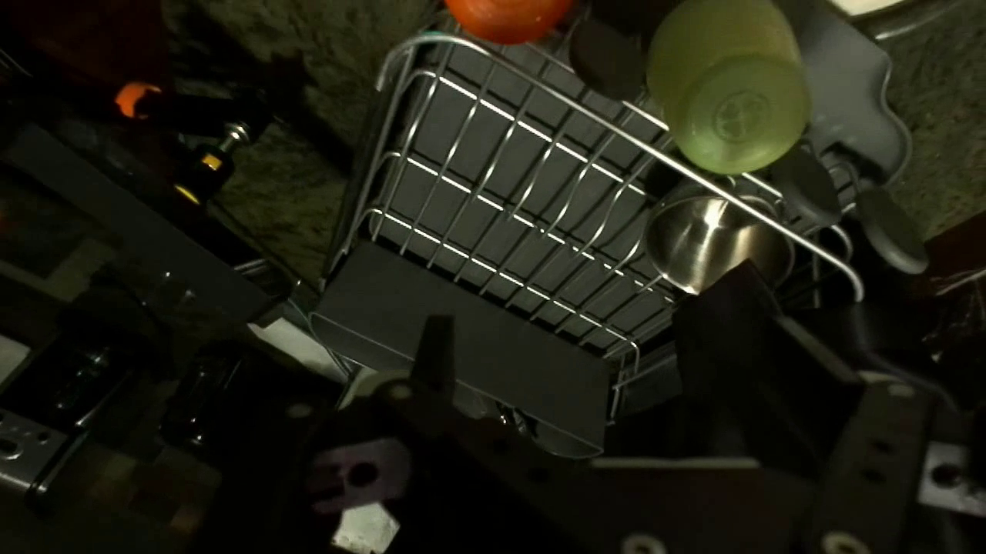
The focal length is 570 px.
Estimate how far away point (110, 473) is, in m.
1.305
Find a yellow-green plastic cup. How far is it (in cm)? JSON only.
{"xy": [727, 85], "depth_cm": 24.4}
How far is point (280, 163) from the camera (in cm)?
61.1
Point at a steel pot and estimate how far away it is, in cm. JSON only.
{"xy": [703, 235], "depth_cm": 39.2}
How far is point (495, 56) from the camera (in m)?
0.290
